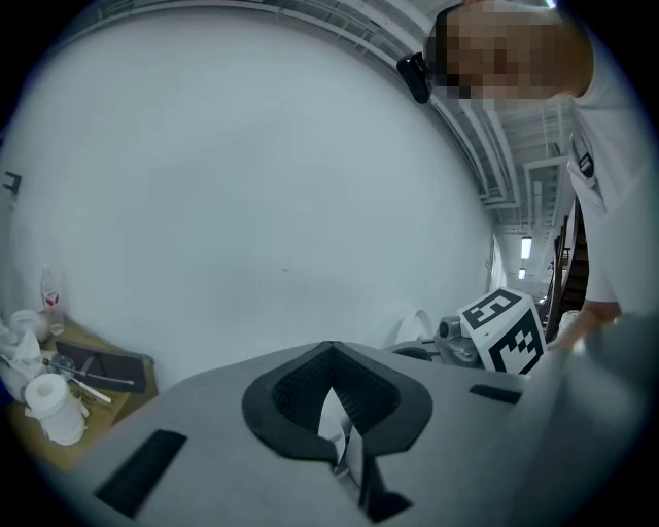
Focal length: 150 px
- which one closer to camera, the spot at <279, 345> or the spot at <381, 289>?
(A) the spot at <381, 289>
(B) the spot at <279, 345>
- B
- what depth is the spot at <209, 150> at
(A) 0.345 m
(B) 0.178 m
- A
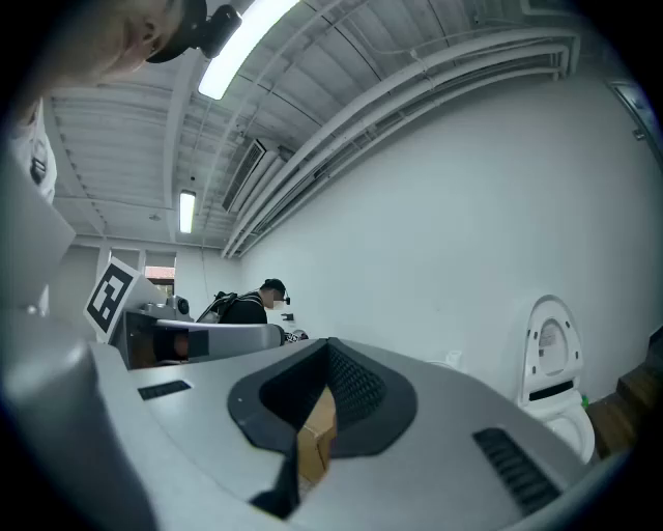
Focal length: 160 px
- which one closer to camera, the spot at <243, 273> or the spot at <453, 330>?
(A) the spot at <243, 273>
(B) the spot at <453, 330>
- B
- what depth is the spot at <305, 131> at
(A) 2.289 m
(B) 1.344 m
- B
